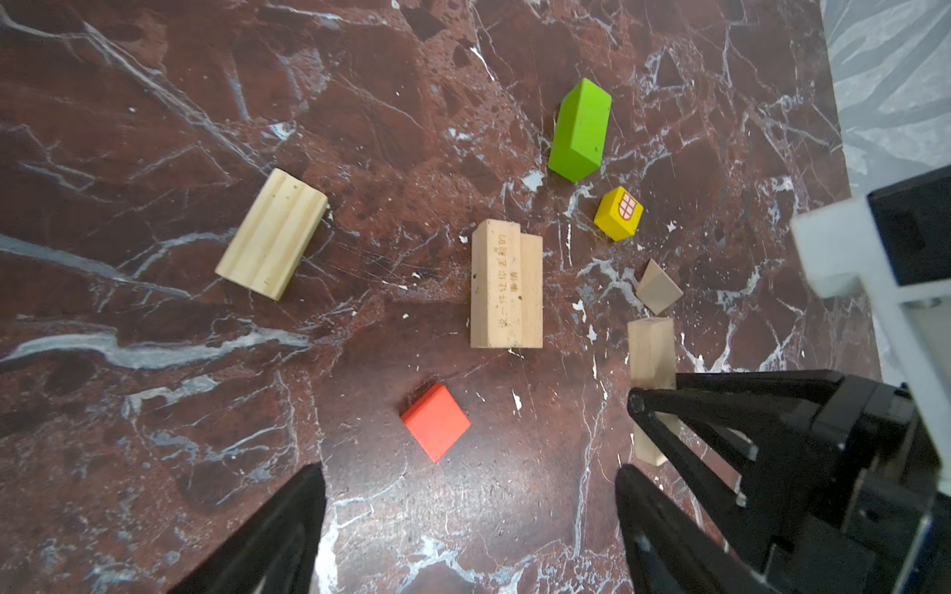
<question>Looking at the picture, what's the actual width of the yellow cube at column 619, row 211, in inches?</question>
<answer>Around 1.4 in across.</answer>
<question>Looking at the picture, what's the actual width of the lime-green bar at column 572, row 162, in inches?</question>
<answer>Around 1.6 in across.</answer>
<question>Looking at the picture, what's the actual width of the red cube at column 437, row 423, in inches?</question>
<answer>Around 1.2 in across.</answer>
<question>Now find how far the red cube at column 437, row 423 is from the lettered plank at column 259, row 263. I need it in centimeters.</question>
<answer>About 12.7 cm.</answer>
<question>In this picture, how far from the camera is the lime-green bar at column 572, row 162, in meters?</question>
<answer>Roughly 0.257 m from the viewpoint.</answer>
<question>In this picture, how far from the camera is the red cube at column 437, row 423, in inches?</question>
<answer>About 7.8 in from the camera.</answer>
